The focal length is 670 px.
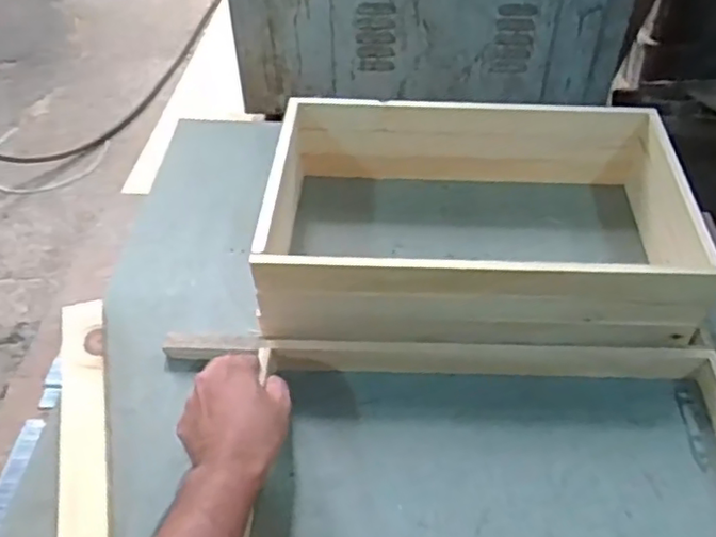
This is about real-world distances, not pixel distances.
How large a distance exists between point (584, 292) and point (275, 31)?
38.89 inches

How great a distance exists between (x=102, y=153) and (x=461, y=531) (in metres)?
1.378

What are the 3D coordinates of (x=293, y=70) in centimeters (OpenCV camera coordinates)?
(-12.8, -40.2, 138.9)

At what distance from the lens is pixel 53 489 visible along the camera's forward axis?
520mm

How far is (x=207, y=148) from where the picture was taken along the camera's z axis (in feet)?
2.705

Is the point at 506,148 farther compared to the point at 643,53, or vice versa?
the point at 643,53

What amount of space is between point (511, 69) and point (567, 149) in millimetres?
703

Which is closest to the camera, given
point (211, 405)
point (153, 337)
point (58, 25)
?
point (211, 405)

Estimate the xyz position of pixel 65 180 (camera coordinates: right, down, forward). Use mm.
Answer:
(-637, -193, 1544)

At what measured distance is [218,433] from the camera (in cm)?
47.3

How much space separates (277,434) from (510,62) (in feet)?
3.653

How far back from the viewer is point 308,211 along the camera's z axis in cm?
73.5

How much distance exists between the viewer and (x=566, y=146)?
0.754m

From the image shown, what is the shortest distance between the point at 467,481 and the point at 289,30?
105.0 cm

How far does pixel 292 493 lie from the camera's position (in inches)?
20.44

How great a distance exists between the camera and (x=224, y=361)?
0.516 metres

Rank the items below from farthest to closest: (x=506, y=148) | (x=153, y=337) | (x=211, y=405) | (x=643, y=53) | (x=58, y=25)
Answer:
(x=58, y=25) → (x=643, y=53) → (x=506, y=148) → (x=153, y=337) → (x=211, y=405)

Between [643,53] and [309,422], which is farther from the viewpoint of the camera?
[643,53]

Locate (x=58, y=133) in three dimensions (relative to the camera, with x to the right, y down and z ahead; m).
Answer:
(-0.700, -0.317, 1.657)

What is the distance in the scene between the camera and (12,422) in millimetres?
580

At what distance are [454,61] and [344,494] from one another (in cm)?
104.5

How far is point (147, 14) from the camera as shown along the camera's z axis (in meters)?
2.086

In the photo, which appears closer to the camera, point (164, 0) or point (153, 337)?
point (153, 337)
